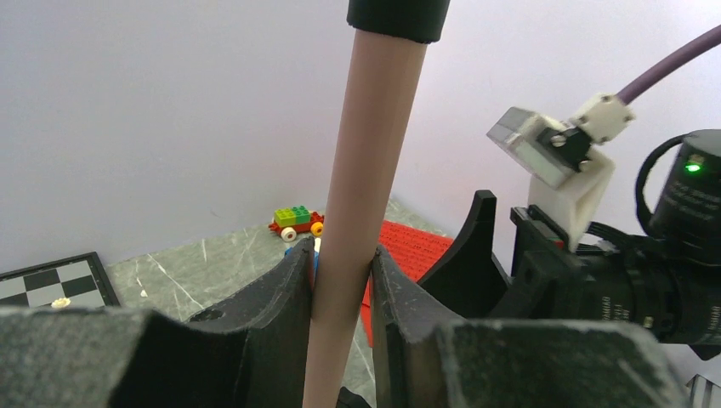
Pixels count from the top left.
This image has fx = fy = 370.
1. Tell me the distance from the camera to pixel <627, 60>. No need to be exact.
581 mm
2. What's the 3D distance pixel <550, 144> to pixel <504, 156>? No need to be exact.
619 mm
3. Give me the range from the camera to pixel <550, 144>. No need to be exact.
179 mm
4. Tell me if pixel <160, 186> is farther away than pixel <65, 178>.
yes
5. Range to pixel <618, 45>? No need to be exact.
585 mm
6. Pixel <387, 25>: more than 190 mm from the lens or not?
no
